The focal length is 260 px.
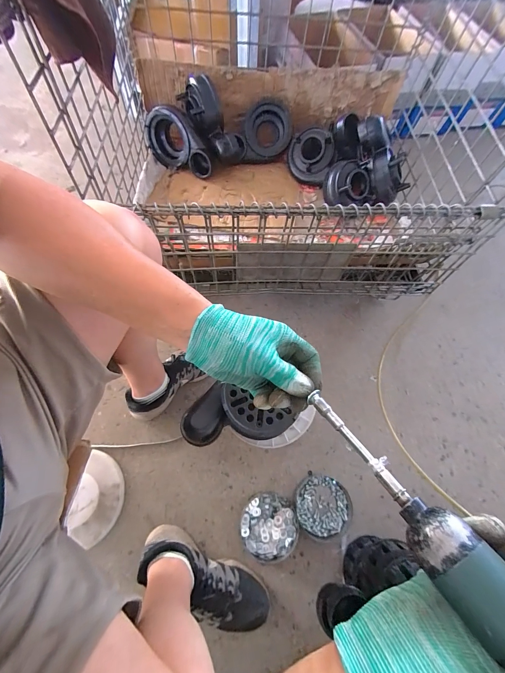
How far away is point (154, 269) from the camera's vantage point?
0.875ft

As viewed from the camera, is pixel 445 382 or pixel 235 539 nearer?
pixel 235 539

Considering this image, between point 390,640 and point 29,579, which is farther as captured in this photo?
point 29,579

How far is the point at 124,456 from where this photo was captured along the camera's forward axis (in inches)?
26.27

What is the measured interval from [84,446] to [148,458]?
0.723 ft

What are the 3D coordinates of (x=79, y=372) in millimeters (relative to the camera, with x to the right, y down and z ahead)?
(-243, 51, 372)

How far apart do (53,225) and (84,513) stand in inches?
23.94

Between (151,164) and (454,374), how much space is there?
1085 millimetres

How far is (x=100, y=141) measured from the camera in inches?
19.45

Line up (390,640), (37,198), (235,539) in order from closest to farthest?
(390,640), (37,198), (235,539)

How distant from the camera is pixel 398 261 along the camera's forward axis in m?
0.609

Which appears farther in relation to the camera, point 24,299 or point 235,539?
point 235,539

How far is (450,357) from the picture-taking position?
31.39 inches

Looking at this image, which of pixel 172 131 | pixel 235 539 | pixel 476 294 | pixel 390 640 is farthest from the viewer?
pixel 476 294

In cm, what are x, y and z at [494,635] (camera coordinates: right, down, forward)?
(12.3, 15.2, 13.5)

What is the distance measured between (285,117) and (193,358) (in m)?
0.863

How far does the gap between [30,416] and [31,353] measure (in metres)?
0.082

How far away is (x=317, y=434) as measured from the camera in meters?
0.695

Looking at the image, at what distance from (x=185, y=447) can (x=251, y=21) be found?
1072 millimetres

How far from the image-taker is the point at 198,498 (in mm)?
643

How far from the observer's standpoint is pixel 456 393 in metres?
0.745

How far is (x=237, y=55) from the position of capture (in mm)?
714

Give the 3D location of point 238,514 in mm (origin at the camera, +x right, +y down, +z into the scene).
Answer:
(-34, 425, 632)
